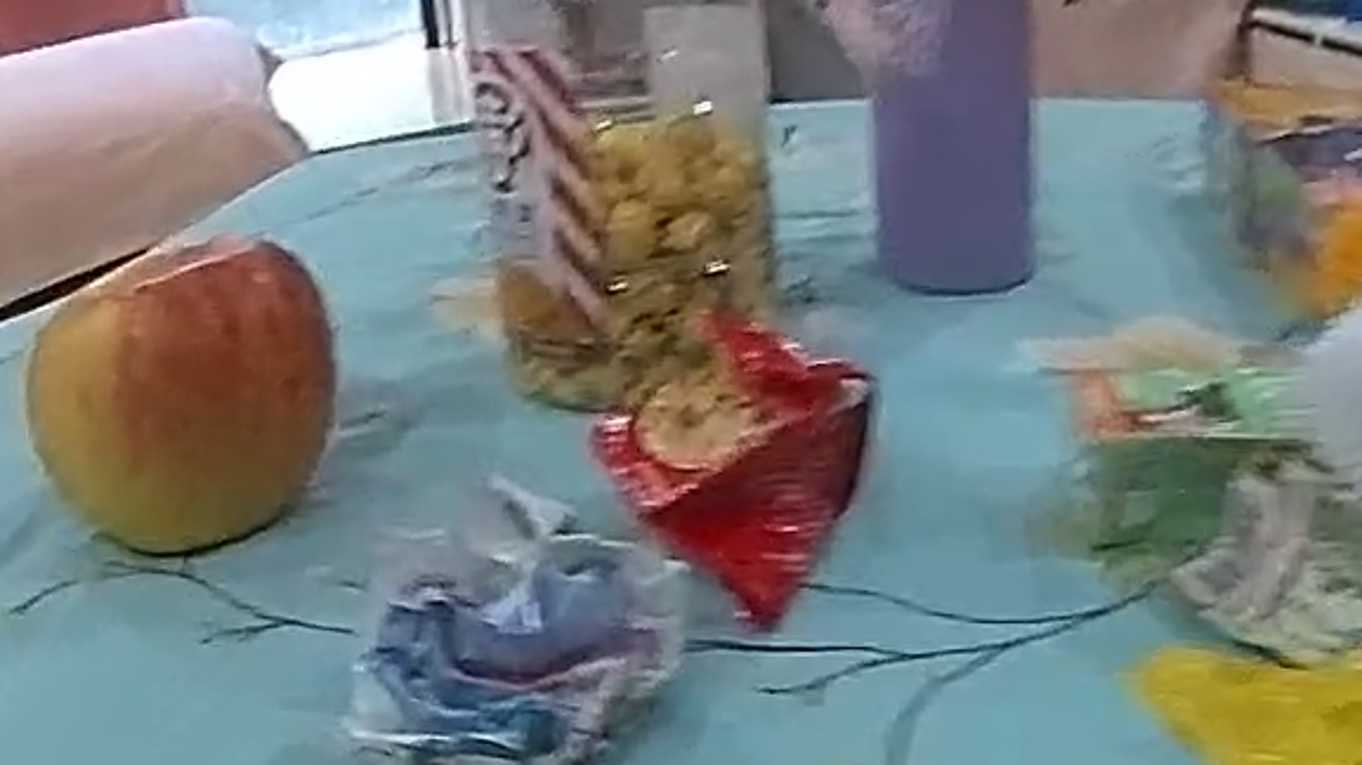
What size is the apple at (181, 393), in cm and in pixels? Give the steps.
True span ≈ 7.9 cm
Opposite edges: (162, 247), (203, 552)
Apparent span = √((203 - 162)² + (552 - 247)²) = 308 px
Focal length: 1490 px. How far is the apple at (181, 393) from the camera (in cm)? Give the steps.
Distance = focal length · true span / apparent span = 1490 · 7.9 / 308 = 38.2 cm
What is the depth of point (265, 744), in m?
0.298
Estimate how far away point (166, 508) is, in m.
0.359
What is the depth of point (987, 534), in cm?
34.9
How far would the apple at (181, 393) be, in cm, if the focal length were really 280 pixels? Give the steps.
Distance = focal length · true span / apparent span = 280 · 7.9 / 308 = 7.2 cm
